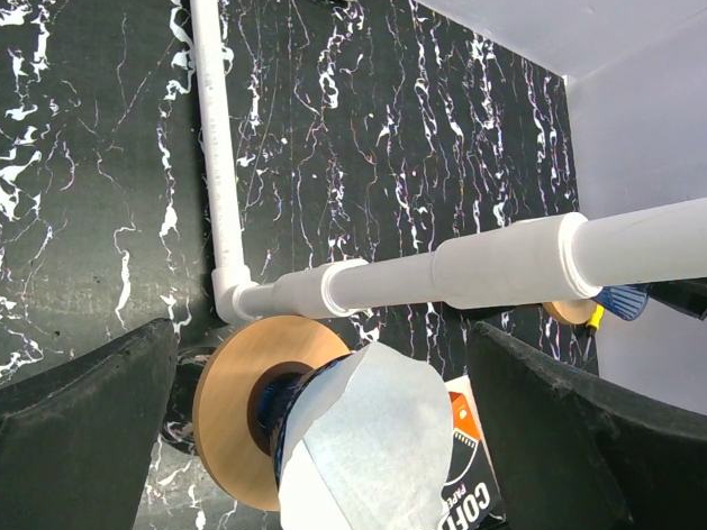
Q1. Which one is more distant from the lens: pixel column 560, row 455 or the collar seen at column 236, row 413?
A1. The collar seen at column 236, row 413

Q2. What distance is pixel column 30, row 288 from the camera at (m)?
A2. 0.345 m

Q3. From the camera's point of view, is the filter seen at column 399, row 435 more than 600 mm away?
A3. No

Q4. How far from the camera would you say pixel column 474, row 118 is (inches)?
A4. 28.5 in

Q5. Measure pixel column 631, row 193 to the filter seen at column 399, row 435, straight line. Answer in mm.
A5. 783 mm

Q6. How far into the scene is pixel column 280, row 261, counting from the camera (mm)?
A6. 482 mm

